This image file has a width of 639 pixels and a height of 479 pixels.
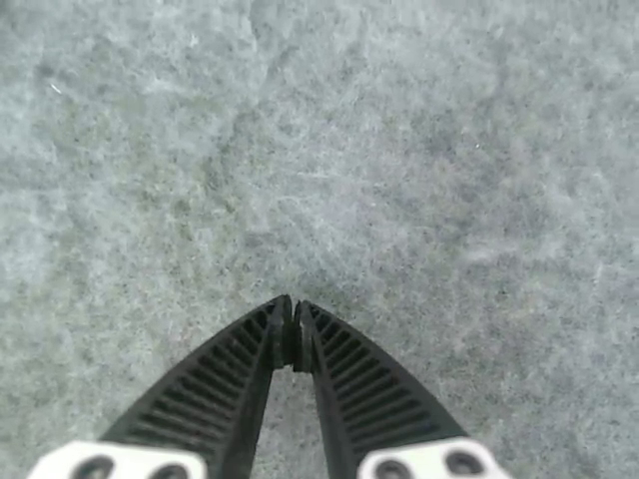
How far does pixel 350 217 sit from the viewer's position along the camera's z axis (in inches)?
5.86

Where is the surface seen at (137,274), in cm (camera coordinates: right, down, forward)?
(-5.6, 1.0, 13.4)

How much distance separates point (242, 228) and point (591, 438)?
142 mm

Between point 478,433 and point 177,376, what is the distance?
0.344ft

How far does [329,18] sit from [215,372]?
121mm

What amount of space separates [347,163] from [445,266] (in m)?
0.049

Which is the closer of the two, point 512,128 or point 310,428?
point 310,428

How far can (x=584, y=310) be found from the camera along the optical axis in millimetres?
164

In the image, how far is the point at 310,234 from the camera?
0.145 m

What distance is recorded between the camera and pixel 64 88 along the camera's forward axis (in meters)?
0.134

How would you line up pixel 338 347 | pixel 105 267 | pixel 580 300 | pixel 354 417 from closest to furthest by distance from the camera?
pixel 354 417 < pixel 338 347 < pixel 105 267 < pixel 580 300

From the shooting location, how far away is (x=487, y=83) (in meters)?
0.165

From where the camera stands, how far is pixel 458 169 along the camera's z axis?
6.25 inches

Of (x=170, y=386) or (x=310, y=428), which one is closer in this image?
(x=170, y=386)

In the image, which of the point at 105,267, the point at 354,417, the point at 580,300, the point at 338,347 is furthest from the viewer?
the point at 580,300

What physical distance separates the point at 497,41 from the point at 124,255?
0.490 ft

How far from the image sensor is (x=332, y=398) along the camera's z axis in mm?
94

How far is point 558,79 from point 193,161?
0.138 metres

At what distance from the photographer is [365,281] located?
0.148 meters

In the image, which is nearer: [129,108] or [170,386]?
[170,386]

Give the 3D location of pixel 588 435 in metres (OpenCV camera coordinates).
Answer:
(0.092, 0.069, 0.159)

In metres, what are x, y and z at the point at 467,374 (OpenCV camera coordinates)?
(0.047, 0.045, 0.152)

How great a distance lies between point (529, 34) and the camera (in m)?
0.171
